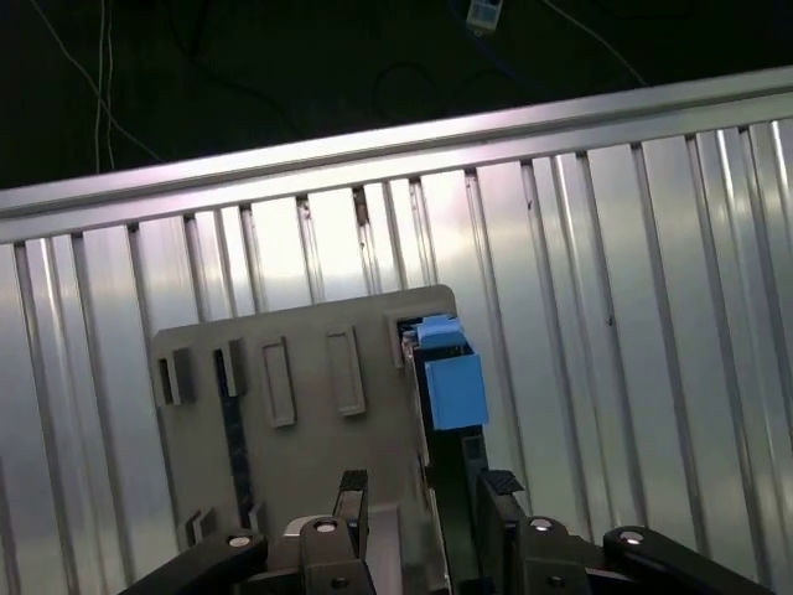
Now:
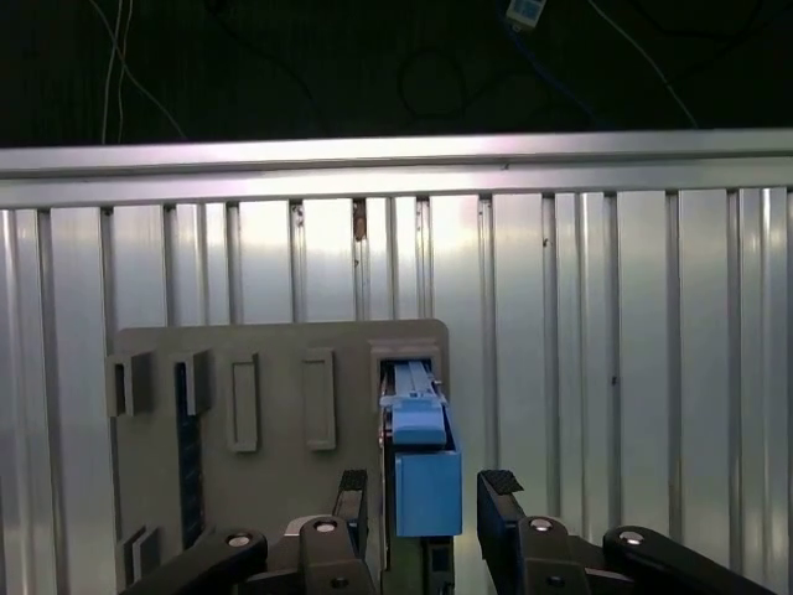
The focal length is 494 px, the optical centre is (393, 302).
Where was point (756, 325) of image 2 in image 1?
[730, 254]
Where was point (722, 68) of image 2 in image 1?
[679, 45]
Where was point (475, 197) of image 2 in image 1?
[461, 172]
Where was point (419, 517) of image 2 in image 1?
[450, 412]
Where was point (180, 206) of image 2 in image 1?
[198, 214]
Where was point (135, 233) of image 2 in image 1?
[161, 244]
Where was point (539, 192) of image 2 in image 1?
[518, 160]
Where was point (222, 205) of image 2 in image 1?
[236, 208]
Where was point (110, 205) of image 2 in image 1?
[136, 221]
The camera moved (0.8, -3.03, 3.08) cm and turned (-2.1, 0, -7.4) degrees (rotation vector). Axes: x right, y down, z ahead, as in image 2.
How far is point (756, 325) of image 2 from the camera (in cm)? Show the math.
Same point in image 1: (730, 254)
Lens distortion: small
With the camera's turn undone = (730, 254) rotated by (2.1, 0, 7.4) degrees = (735, 280)
Disparity in y = 280 - 325 = -45 px
Pixels from centre = 280 - 302 = -22 px
Depth = (focal length × move down - pixels from centre × move ahead) / disparity = (494 × (-3.03) - (-22) × 3.08) / (-45) = (-1496.82 - (-67.76)) / (-45) = -1429.06 / (-45) = 31.8 cm
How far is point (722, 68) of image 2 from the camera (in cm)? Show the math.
Same point in image 1: (679, 45)
Lens distortion: small
With the camera's turn undone = (679, 45) rotated by (2.1, 0, 7.4) degrees = (717, 62)
Disparity in y = 62 - 68 = -6 px, too small to triangulate
Estimated depth ≈ 110.2 cm
